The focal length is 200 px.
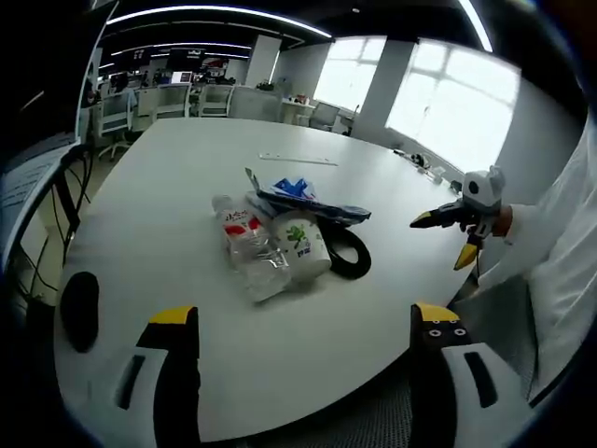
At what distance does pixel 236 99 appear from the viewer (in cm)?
137.6

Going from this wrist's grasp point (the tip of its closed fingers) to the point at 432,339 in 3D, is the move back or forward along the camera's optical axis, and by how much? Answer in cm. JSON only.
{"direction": "back", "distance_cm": 6.2}

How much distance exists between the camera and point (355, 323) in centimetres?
22.7

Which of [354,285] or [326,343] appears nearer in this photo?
[326,343]

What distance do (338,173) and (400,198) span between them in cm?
24.4

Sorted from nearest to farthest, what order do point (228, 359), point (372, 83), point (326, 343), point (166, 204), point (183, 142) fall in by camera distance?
point (228, 359) → point (326, 343) → point (166, 204) → point (183, 142) → point (372, 83)

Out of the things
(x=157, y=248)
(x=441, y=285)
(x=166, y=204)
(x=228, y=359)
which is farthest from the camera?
(x=441, y=285)

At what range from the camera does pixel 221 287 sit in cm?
21.6

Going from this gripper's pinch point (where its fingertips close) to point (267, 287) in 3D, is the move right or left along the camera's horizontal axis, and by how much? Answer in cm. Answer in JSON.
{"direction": "left", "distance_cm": 4.2}

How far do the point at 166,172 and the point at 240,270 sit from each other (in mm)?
337

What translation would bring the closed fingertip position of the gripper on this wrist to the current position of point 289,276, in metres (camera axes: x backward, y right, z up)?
(-0.106, -0.016, -0.015)

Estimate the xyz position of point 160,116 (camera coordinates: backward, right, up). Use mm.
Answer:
(-1649, -1745, 1284)

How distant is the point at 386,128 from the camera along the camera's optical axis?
8.642 feet

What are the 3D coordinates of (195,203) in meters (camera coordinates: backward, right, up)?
(-0.322, -0.201, 0.035)

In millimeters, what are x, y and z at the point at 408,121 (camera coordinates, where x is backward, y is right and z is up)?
(-2321, 1515, 1467)

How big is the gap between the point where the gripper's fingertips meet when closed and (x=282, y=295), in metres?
0.121

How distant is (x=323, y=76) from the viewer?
3.731 meters

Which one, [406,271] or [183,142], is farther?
[183,142]

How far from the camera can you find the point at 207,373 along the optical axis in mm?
131

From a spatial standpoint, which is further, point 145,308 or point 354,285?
point 354,285

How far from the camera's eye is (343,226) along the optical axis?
0.360 m

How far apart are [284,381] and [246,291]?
117 millimetres

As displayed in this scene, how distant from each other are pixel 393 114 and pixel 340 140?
2.148 m

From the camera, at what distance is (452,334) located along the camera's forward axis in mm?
61

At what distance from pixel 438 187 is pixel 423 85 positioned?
6.801 feet

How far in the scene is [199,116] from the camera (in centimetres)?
226.2

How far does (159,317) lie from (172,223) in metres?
0.237
